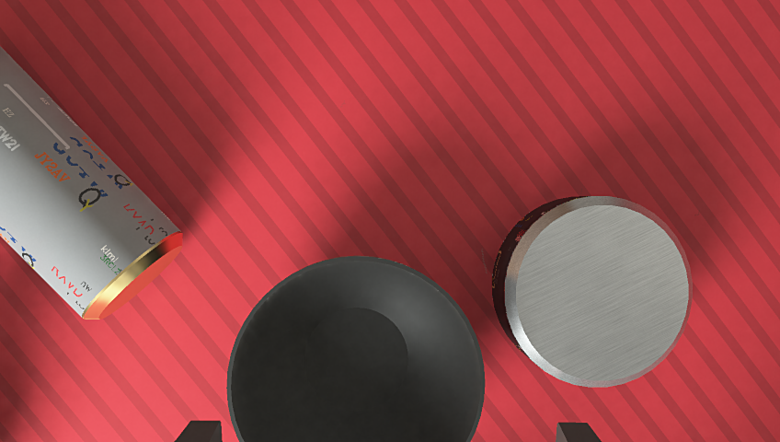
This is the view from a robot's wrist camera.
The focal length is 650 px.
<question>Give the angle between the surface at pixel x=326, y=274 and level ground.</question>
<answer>Around 60 deg.</answer>
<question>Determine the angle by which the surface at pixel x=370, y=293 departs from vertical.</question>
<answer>Around 49 deg.</answer>
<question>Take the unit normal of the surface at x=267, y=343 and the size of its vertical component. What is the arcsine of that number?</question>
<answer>Around 37 deg.</answer>
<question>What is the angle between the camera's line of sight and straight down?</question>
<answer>Around 4 deg.</answer>
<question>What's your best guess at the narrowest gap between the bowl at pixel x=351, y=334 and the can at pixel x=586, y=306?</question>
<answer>Around 2 centimeters.</answer>
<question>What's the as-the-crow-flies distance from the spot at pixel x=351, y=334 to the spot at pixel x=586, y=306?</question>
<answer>Around 11 centimeters.</answer>
